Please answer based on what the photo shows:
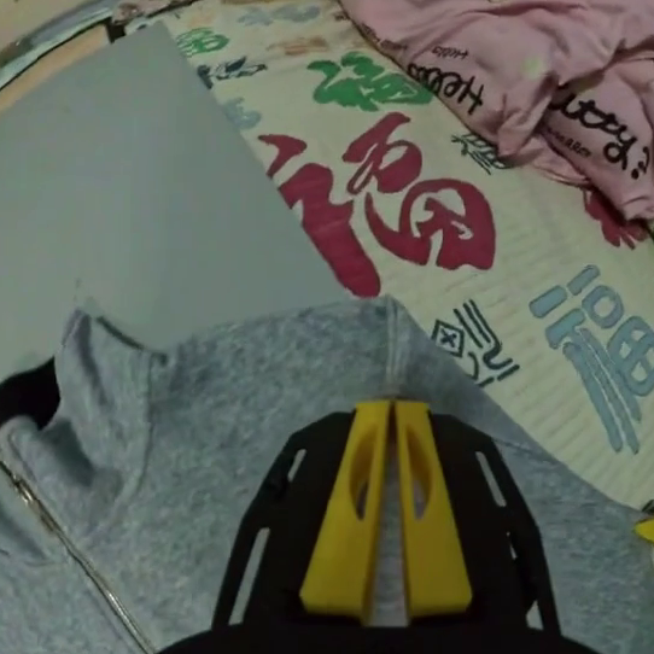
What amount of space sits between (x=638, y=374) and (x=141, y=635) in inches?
21.59

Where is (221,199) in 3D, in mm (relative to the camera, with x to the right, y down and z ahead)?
(-112, -134, 342)

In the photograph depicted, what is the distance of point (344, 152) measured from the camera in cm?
37.9

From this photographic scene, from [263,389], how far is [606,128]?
523mm

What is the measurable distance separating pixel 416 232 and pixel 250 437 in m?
0.24

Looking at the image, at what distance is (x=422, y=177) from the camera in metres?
0.36

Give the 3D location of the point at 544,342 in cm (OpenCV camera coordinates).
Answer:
(21.0, 0.8, 28.5)

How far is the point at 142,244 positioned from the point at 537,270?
40.9 cm

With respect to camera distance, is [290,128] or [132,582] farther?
[290,128]

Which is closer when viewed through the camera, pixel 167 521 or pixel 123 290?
pixel 167 521

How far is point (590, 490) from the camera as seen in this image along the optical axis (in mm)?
210

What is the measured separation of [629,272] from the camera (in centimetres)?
33.7

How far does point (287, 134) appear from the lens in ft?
1.29

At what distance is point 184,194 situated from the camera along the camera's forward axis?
0.35 m

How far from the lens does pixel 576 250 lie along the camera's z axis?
0.34 m

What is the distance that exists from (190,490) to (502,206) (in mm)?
420

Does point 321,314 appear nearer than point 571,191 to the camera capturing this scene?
Yes

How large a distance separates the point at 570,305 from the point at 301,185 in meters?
0.32

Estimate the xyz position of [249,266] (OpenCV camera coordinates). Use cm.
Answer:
(-7.0, -5.5, 30.5)

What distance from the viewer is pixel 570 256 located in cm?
33.5

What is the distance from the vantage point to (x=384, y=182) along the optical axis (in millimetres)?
355
